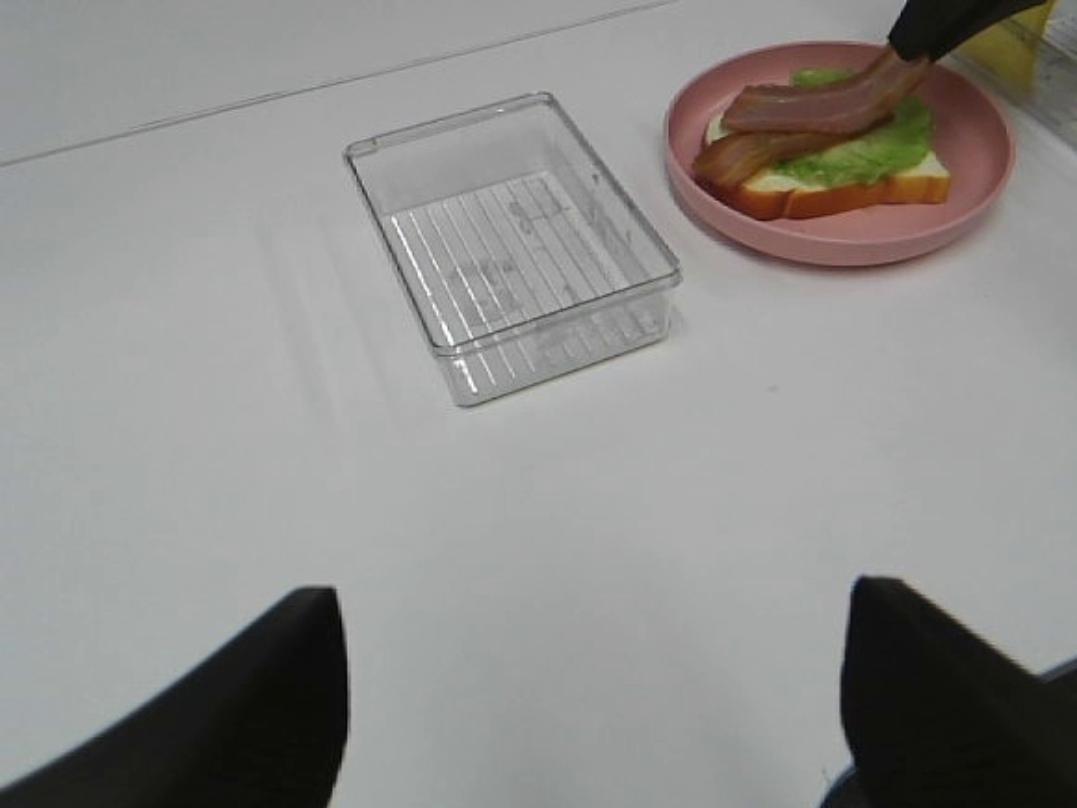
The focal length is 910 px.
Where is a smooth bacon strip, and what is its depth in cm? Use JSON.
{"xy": [843, 106], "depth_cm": 54.5}
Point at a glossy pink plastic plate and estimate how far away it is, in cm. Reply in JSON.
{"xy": [975, 147], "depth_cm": 57.0}
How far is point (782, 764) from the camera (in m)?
0.35
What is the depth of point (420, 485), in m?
0.44
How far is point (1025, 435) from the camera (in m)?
0.45
